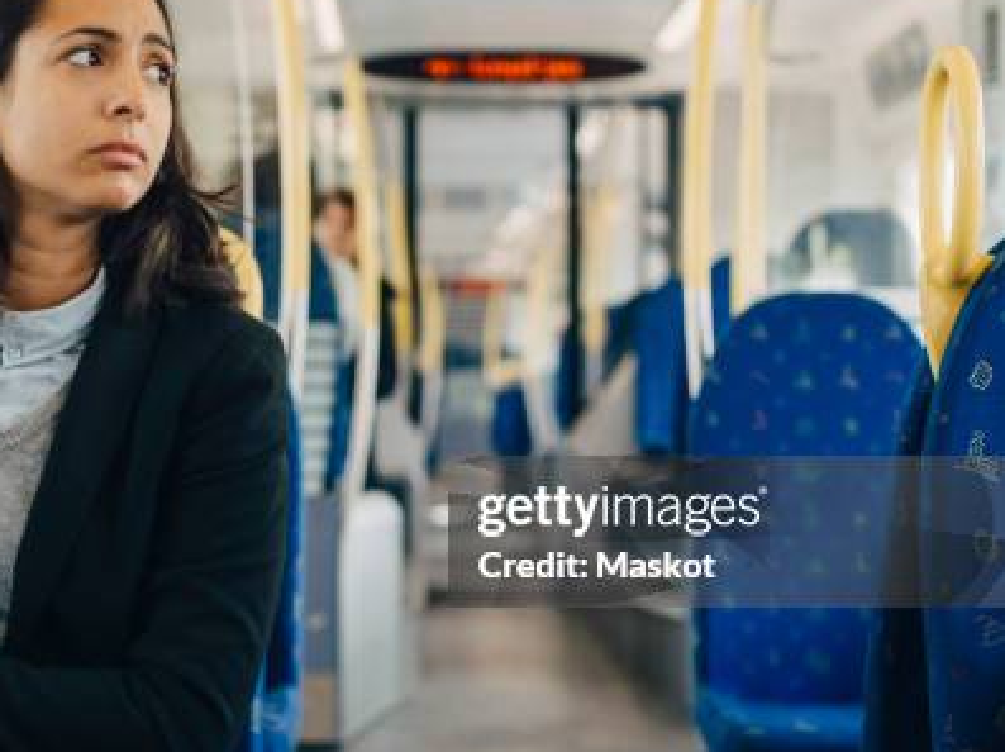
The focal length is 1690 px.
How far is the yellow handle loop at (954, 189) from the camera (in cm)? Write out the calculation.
Endpoints: (940, 47), (940, 366)
Physical span ≈ 28.9 cm
Span in the image = 366 − 47 = 319 px
Depth = focal length × physical span / span in the image = 1690 × 28.9 / 319 = 153.1 cm
